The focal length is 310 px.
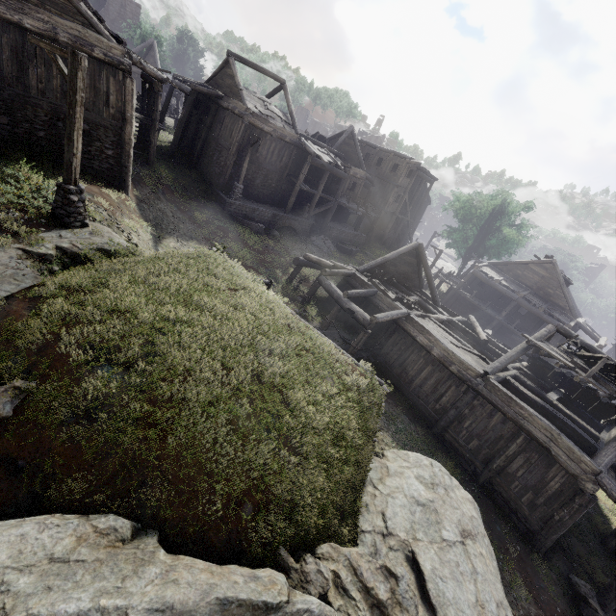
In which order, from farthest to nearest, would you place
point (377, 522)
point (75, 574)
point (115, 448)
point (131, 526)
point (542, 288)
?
point (542, 288)
point (377, 522)
point (115, 448)
point (131, 526)
point (75, 574)

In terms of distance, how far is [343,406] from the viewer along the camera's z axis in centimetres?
812

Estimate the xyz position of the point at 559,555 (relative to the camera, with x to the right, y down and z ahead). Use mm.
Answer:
(9602, 9455, 11750)

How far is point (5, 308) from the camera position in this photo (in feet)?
21.4

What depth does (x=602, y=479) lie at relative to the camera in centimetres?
1038

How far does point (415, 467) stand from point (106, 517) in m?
9.32

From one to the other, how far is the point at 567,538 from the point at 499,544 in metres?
4.62

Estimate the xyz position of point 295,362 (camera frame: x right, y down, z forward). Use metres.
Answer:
(-0.32, 1.43, 8.11)

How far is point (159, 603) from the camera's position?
383 centimetres

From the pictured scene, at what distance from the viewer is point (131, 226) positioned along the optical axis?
45.0ft

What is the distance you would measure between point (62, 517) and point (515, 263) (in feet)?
114

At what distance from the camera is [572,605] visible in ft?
33.3

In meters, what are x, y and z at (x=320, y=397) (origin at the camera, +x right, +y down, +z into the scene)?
(0.29, 2.19, 7.49)

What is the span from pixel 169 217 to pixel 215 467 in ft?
55.4

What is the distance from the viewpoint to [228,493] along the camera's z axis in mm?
5453

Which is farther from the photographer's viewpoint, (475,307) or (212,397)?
(475,307)

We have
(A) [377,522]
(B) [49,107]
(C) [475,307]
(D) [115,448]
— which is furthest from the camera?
(C) [475,307]

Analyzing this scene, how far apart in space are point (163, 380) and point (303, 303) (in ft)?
41.9

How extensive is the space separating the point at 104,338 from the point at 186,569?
455 cm

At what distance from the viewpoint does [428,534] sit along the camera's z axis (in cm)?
854

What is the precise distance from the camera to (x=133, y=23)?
47.8 meters

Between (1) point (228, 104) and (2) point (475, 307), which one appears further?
(2) point (475, 307)

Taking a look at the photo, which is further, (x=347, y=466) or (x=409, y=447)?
(x=409, y=447)
